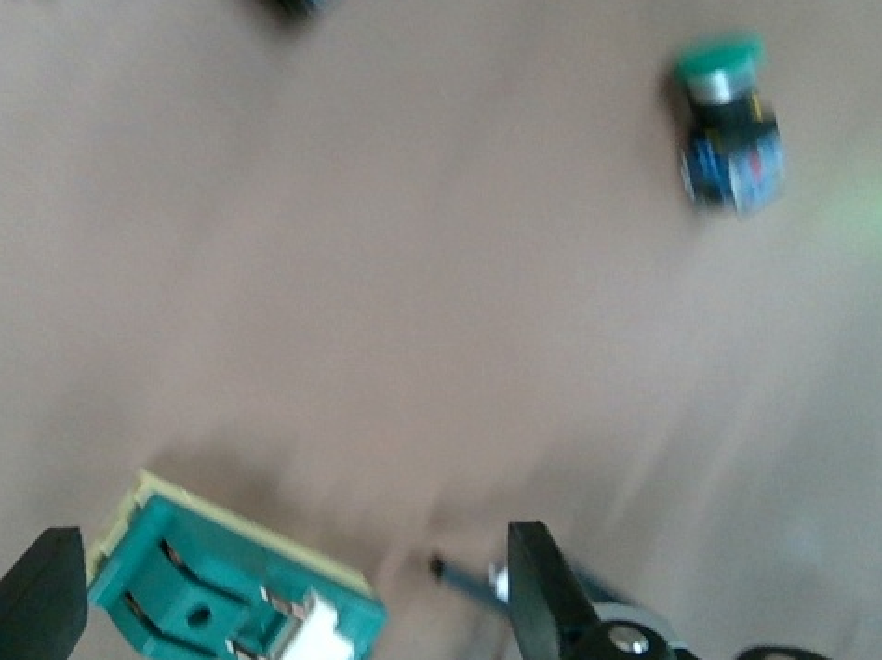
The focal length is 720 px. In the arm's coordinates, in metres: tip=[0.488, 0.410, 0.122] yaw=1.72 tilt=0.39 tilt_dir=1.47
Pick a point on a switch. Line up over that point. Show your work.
Switch: at (235, 607)
Spot straight below the gripper: (193, 366)
Offset right in the picture: about 0.002 m
Offset up in the picture: about -0.075 m
Picture right, in the arm's axes = (cos(yaw), sin(yaw)) = (cos(1.72), sin(1.72)) = (-0.149, 0.989)
Picture up, in the arm's axes = (-sin(yaw), cos(yaw)) = (-0.989, -0.149)
Move = offset right * picture right + offset up * picture up = 0.002 * (-0.149, 0.989) + (-0.075) * (-0.989, -0.149) = (0.074, 0.013) m
New position = tip + move = (0.488, 0.410) + (0.074, 0.013) = (0.562, 0.423) m
Distance to move = sqrt(0.074^2 + 0.013^2) = 0.075 m
Lined up before moving (within 0.02 m)? 0.075 >= 0.02, so no
